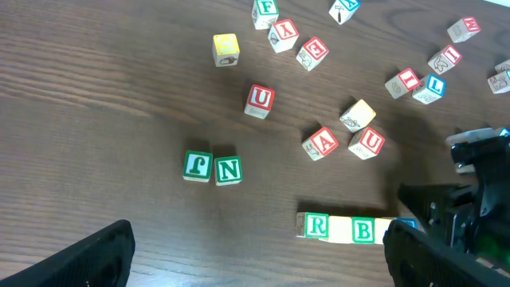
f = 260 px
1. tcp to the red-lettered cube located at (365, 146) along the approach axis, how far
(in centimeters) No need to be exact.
That'd be 24 cm.
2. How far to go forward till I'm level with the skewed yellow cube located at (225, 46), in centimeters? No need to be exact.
That'd be 29 cm.
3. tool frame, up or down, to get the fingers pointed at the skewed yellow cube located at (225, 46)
The gripper should go up.
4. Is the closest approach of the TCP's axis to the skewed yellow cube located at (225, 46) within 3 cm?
No.
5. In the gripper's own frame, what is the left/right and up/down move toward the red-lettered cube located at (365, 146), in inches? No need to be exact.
The gripper should go 6 in to the right and 3 in down.
